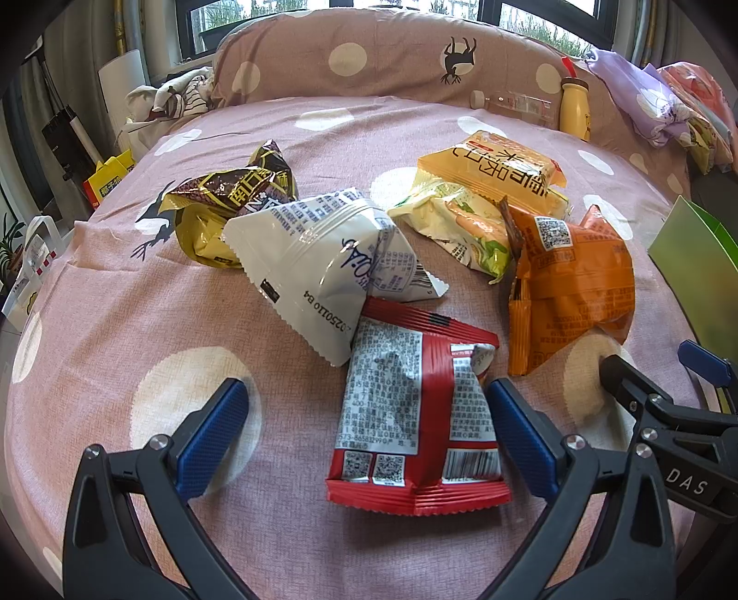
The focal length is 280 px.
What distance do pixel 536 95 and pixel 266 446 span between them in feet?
2.097

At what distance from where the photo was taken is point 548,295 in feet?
0.332

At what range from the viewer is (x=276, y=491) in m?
0.080

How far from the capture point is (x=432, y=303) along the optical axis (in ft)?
0.435

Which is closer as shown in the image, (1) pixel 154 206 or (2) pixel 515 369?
(2) pixel 515 369

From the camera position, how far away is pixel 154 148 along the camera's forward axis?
10.40 inches

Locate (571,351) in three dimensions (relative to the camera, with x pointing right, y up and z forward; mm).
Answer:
(102, -25, 115)

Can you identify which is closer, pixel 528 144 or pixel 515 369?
pixel 515 369

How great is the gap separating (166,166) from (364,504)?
0.338 m

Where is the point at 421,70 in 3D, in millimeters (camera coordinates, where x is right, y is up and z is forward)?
(92, 412, 373)

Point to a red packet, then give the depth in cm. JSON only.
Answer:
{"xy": [415, 416], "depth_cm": 8.5}

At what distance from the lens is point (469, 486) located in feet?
0.250

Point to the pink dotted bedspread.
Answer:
(116, 323)

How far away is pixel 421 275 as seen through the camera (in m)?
0.121

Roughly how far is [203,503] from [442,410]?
97 millimetres

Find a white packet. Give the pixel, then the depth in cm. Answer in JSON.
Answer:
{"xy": [318, 273], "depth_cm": 9.8}

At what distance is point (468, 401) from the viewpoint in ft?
0.285

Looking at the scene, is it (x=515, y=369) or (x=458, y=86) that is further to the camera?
(x=458, y=86)

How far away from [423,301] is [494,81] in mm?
514

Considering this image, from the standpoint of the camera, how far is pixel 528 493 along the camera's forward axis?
7.8 centimetres
